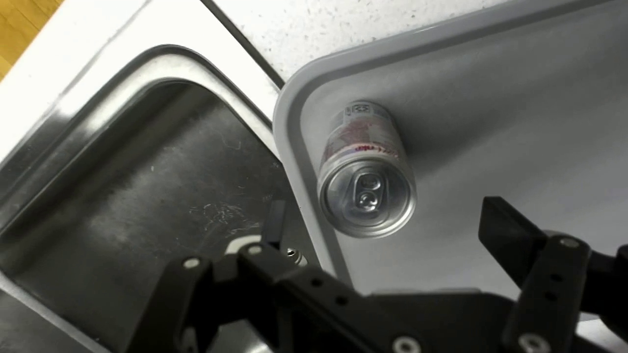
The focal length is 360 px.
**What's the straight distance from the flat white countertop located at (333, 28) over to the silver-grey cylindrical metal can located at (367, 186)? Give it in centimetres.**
13.5 cm

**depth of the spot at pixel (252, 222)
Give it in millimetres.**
511 mm

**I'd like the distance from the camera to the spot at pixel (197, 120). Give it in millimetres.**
434 mm

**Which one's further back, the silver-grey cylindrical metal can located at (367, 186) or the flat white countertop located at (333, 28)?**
the flat white countertop

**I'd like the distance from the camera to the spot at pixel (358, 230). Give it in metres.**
0.209 m

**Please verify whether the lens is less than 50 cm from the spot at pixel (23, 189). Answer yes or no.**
yes

